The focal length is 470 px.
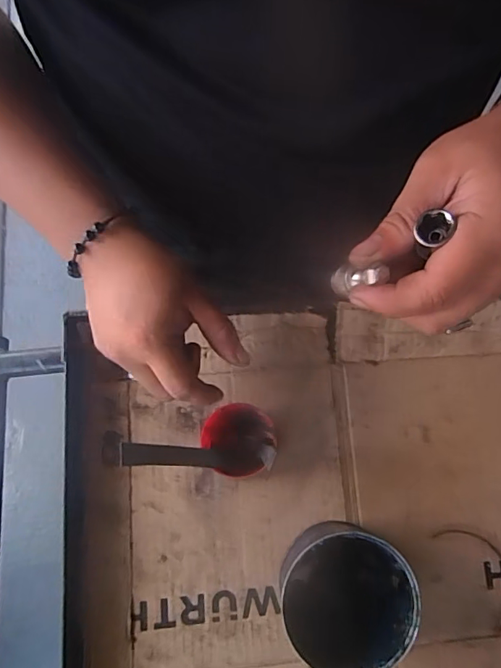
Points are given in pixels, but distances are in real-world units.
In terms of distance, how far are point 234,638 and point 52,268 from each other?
48.86 inches

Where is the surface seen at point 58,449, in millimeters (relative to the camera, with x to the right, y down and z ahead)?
(-268, 168, 682)

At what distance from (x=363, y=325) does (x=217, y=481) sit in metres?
0.204

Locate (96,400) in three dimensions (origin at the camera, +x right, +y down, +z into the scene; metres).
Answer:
(-0.143, 0.066, 0.455)

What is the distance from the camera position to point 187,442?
17.51 inches

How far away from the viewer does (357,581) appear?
0.382 metres

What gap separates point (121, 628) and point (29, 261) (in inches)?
48.23

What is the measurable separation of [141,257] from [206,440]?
0.163m

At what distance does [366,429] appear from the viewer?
0.443 meters

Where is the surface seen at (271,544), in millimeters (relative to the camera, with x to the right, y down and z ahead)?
(20, 194, 408)

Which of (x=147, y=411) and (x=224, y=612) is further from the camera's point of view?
(x=147, y=411)

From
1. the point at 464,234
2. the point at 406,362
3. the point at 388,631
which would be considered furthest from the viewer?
the point at 406,362

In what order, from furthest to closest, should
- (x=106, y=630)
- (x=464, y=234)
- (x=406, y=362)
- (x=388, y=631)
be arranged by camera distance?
(x=406, y=362)
(x=106, y=630)
(x=388, y=631)
(x=464, y=234)

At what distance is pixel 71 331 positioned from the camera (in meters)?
0.450

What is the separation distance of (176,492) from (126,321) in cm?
18.8

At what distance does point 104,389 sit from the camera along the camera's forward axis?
461 millimetres

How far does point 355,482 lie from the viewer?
425mm

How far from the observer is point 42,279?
140.7 centimetres

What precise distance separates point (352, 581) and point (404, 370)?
20.9 cm

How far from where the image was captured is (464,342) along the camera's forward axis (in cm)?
47.9

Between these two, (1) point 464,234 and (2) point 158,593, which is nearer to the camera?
(1) point 464,234

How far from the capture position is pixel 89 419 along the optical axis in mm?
447

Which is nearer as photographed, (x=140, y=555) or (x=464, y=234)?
(x=464, y=234)
